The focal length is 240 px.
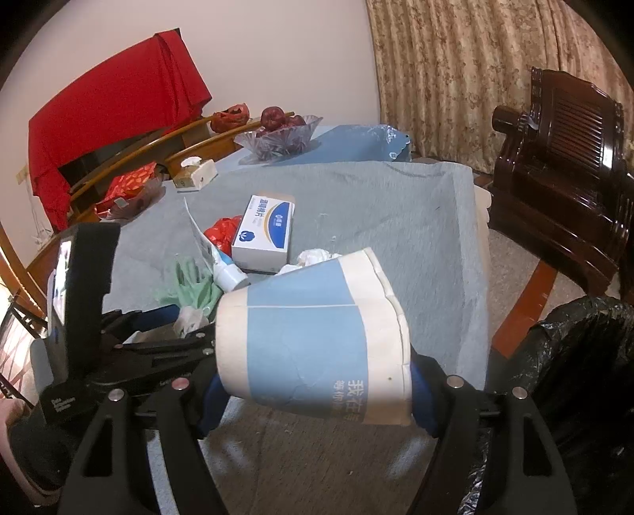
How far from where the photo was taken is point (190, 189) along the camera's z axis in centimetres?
57.0

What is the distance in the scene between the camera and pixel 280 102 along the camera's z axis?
154.8 cm

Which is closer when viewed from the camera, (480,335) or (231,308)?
(231,308)

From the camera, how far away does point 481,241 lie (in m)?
0.21

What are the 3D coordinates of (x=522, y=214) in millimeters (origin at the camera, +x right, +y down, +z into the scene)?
(944, -258, 801)

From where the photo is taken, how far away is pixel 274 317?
3.66 inches

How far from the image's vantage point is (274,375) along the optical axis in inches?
3.27

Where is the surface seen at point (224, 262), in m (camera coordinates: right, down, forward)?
(-0.090, -0.007, 0.223)

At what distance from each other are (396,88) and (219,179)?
2.16 m

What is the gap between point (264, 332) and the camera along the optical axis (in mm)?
89

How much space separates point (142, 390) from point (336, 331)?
4.27 inches

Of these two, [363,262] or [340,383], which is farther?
[363,262]

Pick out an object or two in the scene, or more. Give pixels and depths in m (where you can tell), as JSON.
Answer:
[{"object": "grey-blue cloth", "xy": [377, 206], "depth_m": 0.309}, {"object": "dark wooden chair", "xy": [562, 158]}, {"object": "paper cup", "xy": [312, 337], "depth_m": 0.089}, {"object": "black bin bag", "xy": [574, 356]}]

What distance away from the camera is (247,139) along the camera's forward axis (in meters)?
0.60

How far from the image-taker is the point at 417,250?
0.23 meters

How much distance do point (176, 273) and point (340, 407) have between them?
0.23 m

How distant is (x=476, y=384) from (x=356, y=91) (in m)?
2.47

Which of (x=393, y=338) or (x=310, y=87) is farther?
(x=310, y=87)
